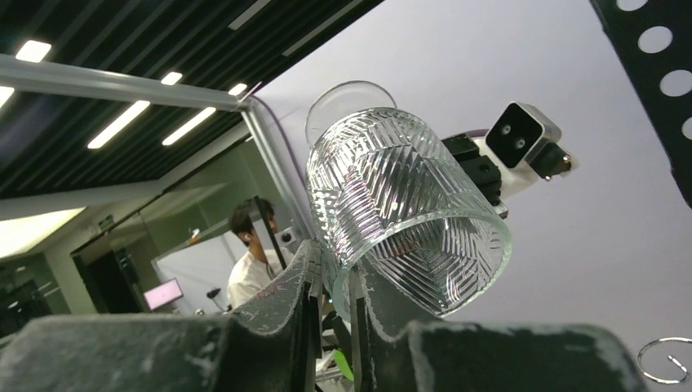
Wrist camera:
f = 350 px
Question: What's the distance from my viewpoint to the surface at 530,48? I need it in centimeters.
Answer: 63

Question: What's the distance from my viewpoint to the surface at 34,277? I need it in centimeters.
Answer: 442

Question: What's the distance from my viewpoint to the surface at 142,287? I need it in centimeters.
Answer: 430

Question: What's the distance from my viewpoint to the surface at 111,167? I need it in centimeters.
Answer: 367

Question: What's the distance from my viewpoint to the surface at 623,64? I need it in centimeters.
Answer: 32

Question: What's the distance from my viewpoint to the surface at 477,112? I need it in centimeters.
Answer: 68

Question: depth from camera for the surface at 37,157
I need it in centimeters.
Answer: 294

